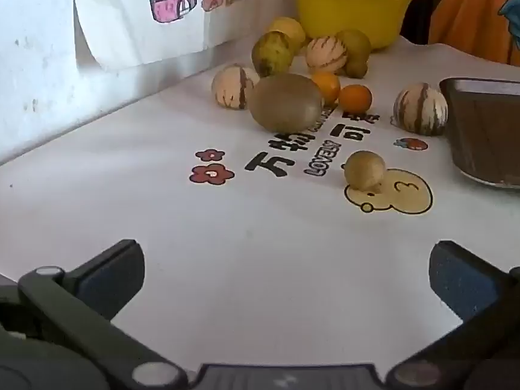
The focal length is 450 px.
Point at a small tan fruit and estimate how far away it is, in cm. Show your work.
Pixel: (364, 170)
Edges: (349, 186), (380, 156)
Apparent span = √((380 - 349)² + (186 - 156)²) = 43 px
Actual span ≈ 2.9 cm
Distance = focal length × actual span / apparent span = 450 × 2.9 / 43 = 30.3 cm
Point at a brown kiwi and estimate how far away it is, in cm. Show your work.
Pixel: (286, 102)
Edges: (247, 103), (324, 103)
Apparent span = 324 - 247 = 77 px
Actual span ≈ 6.5 cm
Distance = focal length × actual span / apparent span = 450 × 6.5 / 77 = 38.0 cm
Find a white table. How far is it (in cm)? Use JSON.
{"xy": [259, 249], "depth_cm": 23.7}
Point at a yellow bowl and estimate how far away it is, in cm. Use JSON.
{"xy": [352, 14], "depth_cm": 64.5}
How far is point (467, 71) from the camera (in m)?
0.65
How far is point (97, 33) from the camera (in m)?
0.34
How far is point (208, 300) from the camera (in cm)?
19.8
